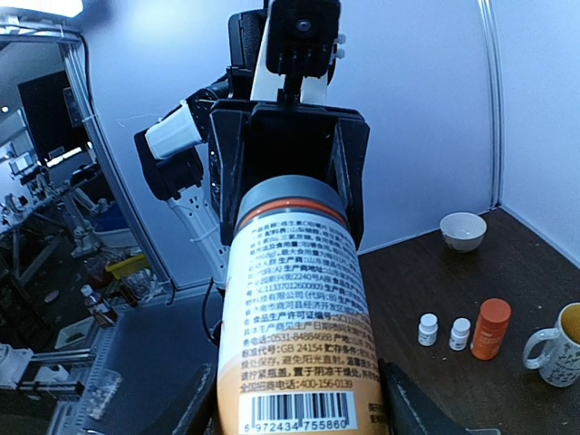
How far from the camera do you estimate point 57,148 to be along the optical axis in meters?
0.63

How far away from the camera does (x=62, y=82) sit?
0.60 metres

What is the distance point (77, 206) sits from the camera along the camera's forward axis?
43.67 inches

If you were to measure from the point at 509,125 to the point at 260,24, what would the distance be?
777 millimetres

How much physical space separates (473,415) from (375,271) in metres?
0.41

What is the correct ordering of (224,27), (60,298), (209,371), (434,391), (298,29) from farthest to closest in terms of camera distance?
(60,298), (224,27), (434,391), (298,29), (209,371)

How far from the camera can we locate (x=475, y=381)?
15.54 inches

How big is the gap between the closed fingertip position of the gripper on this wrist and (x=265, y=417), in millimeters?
34

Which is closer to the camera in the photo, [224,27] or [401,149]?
[224,27]

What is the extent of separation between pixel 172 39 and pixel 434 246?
0.79 metres

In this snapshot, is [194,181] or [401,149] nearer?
[194,181]

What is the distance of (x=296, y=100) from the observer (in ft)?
0.61

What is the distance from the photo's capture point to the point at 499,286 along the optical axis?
546 mm

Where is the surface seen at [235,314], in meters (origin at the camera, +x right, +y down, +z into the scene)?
(-0.017, 0.029, 0.087)

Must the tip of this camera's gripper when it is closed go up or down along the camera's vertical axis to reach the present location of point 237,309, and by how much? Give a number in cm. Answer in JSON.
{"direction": "up", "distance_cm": 2.7}

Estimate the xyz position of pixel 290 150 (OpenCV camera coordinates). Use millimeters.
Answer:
(-2, -39, 186)

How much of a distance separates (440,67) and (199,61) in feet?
1.87

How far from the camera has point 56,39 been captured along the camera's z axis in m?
0.42

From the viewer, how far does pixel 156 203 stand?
0.71 metres

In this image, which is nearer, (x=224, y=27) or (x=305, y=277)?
(x=305, y=277)

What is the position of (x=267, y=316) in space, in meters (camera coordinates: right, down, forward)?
(-0.007, 0.027, 0.080)

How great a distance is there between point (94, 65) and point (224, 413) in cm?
75.1

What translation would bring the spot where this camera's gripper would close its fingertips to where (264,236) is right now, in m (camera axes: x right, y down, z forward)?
(-0.012, -0.047, 0.011)

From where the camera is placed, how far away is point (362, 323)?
8.6 centimetres

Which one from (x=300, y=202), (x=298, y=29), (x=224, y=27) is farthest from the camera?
(x=224, y=27)

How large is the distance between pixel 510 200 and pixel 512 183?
0.06 meters

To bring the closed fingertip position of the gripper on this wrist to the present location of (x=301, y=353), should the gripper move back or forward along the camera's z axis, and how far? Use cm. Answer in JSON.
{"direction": "back", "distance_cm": 2.1}
